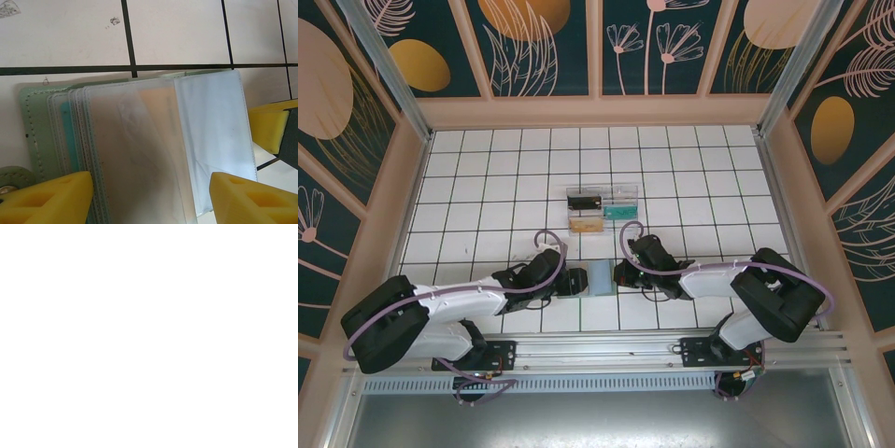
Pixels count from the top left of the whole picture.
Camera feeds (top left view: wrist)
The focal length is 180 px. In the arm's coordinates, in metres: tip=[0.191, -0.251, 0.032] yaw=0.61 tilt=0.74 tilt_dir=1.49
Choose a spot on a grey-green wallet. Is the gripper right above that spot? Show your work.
Grey-green wallet: at (35, 135)
Spot straight below the gripper: (141, 175)
Error right in the image ≈ -0.053 m
Error up in the image ≈ 0.022 m
Image right, in the arm's axes = (cos(yaw), sin(yaw)) = (cos(0.61), sin(0.61)) = (0.820, 0.573)
Image up, in the arm's axes = (-sin(yaw), cos(yaw)) = (-0.573, 0.820)
Move = error right · image right + error up · image up = -0.053 · (0.820, 0.573) + 0.022 · (-0.573, 0.820) = (-0.056, -0.012) m
New position = tip + move = (0.191, -0.251) + (-0.056, -0.012) = (0.135, -0.263) m
Distance to move = √((-0.056)² + (-0.012)²) = 0.057 m
Lined up (within 0.02 m)? 0.057 ≥ 0.02, so no
